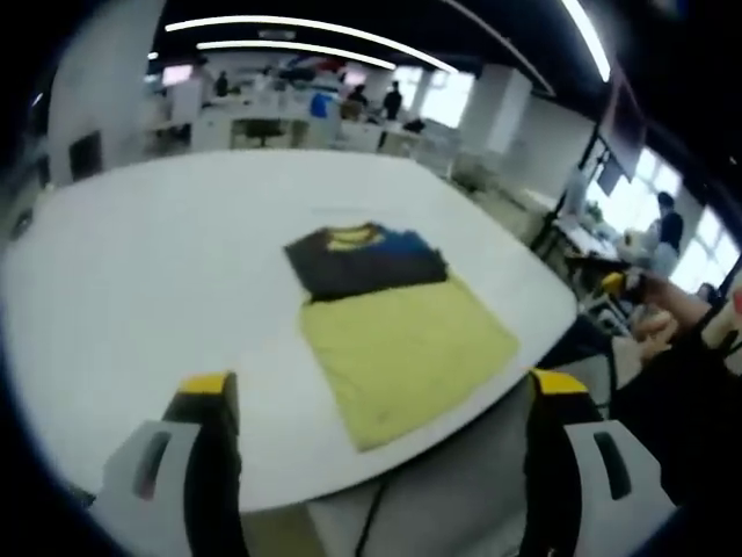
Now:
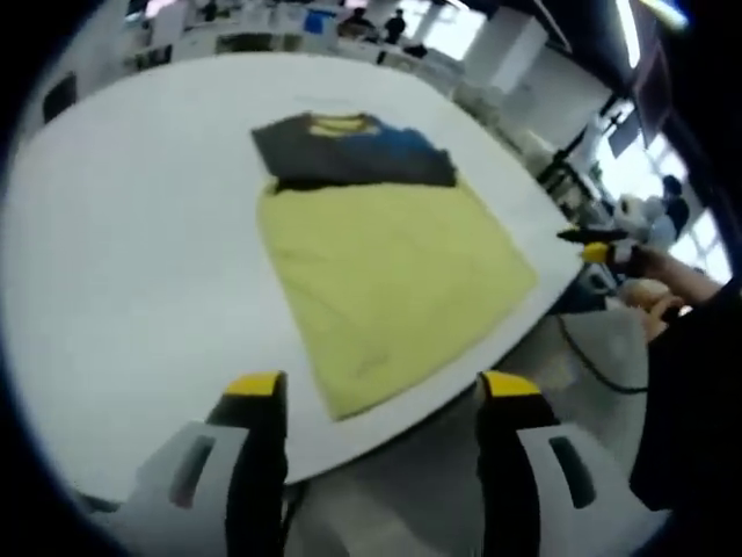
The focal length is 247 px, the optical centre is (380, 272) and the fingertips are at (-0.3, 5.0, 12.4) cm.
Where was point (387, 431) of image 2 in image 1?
[396, 459]
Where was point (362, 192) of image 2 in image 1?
[374, 298]
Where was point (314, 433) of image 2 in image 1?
[344, 460]
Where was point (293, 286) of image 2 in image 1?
[330, 371]
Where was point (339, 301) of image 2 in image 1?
[360, 379]
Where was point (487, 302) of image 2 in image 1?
[471, 371]
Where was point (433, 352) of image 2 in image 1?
[427, 408]
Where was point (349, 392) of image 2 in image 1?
[367, 435]
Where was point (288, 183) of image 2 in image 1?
[319, 297]
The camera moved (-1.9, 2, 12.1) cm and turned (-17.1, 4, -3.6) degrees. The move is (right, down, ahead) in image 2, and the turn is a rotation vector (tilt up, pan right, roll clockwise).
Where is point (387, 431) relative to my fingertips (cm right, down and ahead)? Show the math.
In image 1: (396, 459)
Lens distortion: too large to triangulate
Depth by eye ≈ 17.0 cm
Right of the camera ≈ 0.6 cm
Down from the camera ≈ 12.9 cm
Offset = (right, down, depth) − fingertips = (0.6, 12.9, 17.0) − (-0.3, 5.0, 12.4) = (0.9, 7.9, 4.6) cm
Between the fingers? no
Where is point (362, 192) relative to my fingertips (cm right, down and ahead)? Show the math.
In image 1: (374, 298)
Lens distortion: too large to triangulate
Depth by eye ≈ 30.1 cm
Right of the camera ≈ -2.3 cm
Down from the camera ≈ -10.1 cm
Offset = (right, down, depth) − fingertips = (-2.3, -10.1, 30.1) − (-0.3, 5.0, 12.4) = (-2.0, -15.1, 17.7) cm
Between the fingers? no
